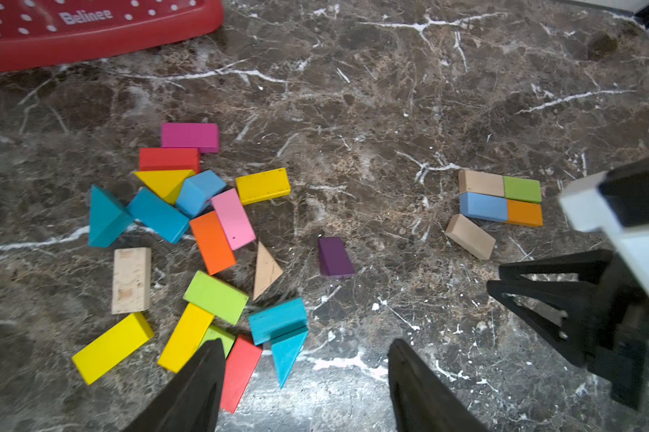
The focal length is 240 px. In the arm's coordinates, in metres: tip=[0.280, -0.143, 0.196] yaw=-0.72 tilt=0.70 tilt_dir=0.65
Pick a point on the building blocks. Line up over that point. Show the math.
Building blocks: at (200, 239)
Going straight down, the gripper lands at: (276, 301)
Offset right in the picture ~ -0.083 m
Offset up in the picture ~ 0.061 m
Picture right, in the arm's axes = (cos(yaw), sin(yaw)) = (cos(-0.72), sin(-0.72)) = (0.752, -0.659)
Picture up, in the arm's axes = (-sin(yaw), cos(yaw)) = (0.659, 0.752)
Move = offset right * picture right + offset up * picture up = -0.083 * (0.752, -0.659) + 0.061 * (0.659, 0.752) = (-0.022, 0.101) m
Target = tip + move = (0.280, -0.143) + (-0.022, 0.101) = (0.258, -0.042) m
Length of the move = sqrt((-0.022)**2 + 0.101**2) = 0.103 m
Already lined up (within 0.02 m)? 0.103 >= 0.02, so no
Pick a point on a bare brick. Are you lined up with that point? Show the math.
Bare brick: at (469, 236)
Going straight down, the gripper lands at: (276, 301)
Offset right in the picture ~ 0.250 m
Offset up in the picture ~ 0.072 m
Picture right, in the arm's axes = (cos(yaw), sin(yaw)) = (cos(-0.72), sin(-0.72)) = (0.752, -0.659)
Picture up, in the arm's axes = (-sin(yaw), cos(yaw)) = (0.659, 0.752)
Move = offset right * picture right + offset up * picture up = 0.250 * (0.752, -0.659) + 0.072 * (0.659, 0.752) = (0.235, -0.111) m
Target = tip + move = (0.280, -0.143) + (0.235, -0.111) = (0.515, -0.254) m
Length of the move = sqrt(0.235**2 + (-0.111)**2) = 0.260 m
Lined up (within 0.02 m)? 0.260 >= 0.02, so no
